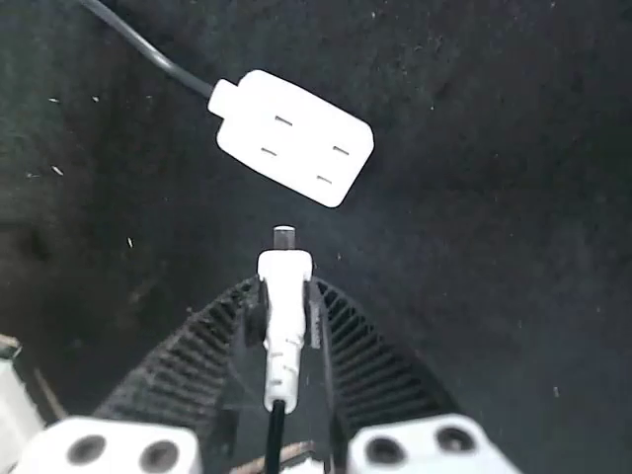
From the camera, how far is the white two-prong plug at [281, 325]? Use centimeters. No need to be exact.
The depth is 11 cm.

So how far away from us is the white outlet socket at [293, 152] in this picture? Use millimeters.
Approximately 152 mm.

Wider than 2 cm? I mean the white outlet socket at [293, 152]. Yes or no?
yes

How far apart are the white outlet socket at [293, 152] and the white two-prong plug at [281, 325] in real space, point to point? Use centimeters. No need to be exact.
Approximately 6 cm.

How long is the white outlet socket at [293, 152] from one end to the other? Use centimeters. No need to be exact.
I'd put the white outlet socket at [293, 152] at 6 cm.

